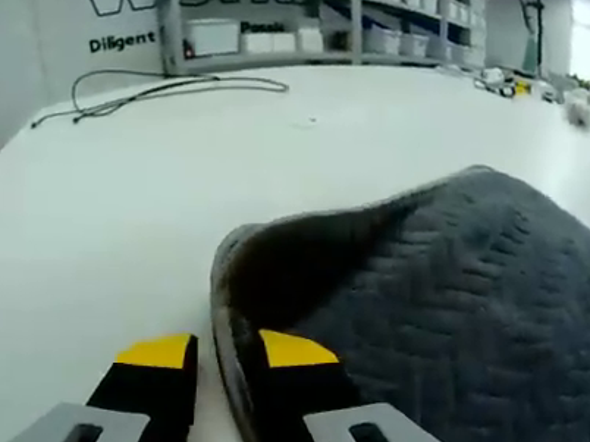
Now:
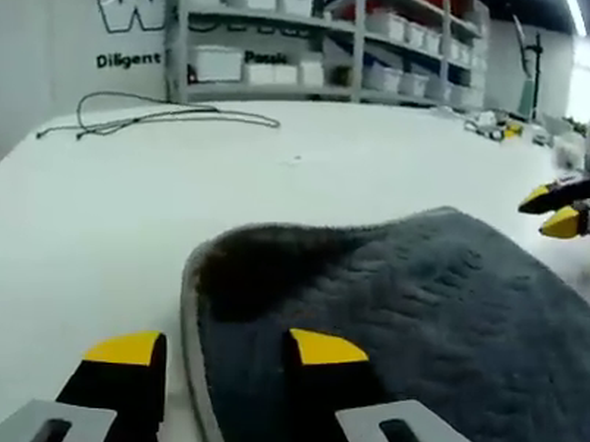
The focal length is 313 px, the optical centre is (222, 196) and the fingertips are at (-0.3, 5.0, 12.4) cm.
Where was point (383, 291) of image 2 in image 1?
[442, 266]
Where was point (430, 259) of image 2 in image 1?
[483, 225]
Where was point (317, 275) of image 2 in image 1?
[370, 253]
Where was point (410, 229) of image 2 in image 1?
[453, 192]
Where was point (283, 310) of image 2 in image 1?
[339, 299]
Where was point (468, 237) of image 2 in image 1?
[512, 197]
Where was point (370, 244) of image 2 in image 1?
[418, 212]
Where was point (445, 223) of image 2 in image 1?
[485, 184]
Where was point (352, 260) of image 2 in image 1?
[403, 232]
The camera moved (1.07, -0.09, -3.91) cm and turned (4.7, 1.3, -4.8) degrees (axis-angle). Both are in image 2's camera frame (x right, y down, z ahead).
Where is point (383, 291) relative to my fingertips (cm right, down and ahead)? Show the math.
Same point in image 1: (442, 266)
Lens distortion: too large to triangulate
Depth ≈ 17.3 cm
Right of the camera ≈ 10.3 cm
Down from the camera ≈ 6.1 cm
Offset = (right, down, depth) - fingertips = (10.3, 6.1, 17.3) - (-0.3, 5.0, 12.4) = (10.6, 1.1, 4.9) cm
Would the fingertips close on that exact spot? no
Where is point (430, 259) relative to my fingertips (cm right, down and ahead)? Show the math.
Same point in image 1: (483, 225)
Lens distortion: too large to triangulate
Depth ≈ 20.2 cm
Right of the camera ≈ 16.4 cm
Down from the camera ≈ 4.9 cm
Offset = (right, down, depth) - fingertips = (16.4, 4.9, 20.2) - (-0.3, 5.0, 12.4) = (16.7, -0.1, 7.8) cm
Would the fingertips close on that exact spot? no
